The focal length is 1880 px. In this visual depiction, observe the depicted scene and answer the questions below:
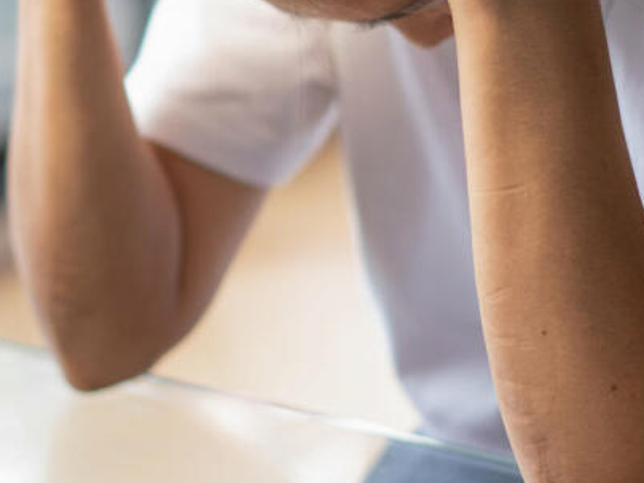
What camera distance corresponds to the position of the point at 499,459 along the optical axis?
3.04 feet

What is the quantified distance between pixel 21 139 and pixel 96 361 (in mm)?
138

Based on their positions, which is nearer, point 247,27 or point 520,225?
point 520,225

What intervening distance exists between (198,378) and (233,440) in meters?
1.47

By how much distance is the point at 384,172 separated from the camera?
1141mm

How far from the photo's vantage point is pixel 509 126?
799 mm

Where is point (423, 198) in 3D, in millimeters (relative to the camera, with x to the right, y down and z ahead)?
(60, -26, 1129)

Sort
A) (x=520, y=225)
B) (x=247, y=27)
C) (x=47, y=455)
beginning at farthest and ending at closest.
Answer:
(x=247, y=27) → (x=47, y=455) → (x=520, y=225)

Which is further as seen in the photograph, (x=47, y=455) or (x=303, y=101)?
(x=303, y=101)

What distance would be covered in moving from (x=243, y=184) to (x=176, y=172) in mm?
49

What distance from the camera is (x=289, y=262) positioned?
287 cm

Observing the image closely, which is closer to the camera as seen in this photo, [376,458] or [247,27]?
[376,458]

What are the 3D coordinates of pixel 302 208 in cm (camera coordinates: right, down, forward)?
(-3, -6, 311)

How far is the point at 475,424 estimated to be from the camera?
110cm

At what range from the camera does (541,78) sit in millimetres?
794

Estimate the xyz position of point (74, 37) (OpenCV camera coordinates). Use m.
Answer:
(-0.14, -0.11, 1.03)

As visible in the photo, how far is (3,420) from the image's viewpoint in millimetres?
994

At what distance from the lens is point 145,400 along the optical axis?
1.02m

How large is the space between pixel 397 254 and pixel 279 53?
0.46ft

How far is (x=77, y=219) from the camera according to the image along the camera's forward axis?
1.07 meters

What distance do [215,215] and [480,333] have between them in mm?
189

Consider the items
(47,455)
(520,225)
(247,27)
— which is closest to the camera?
(520,225)

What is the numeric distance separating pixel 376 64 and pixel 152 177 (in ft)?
0.49
